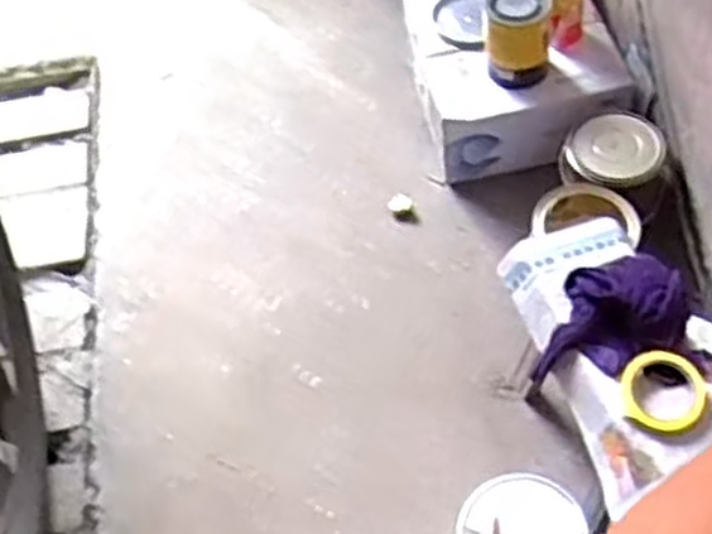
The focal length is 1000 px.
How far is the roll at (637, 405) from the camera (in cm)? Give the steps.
Endpoints: (620, 393), (708, 393)
Physical size ≈ 10.5 cm
Apparent size = 708 - 620 = 88 px
Depth = focal length · physical size / apparent size = 1000 · 10.5 / 88 = 119.3 cm
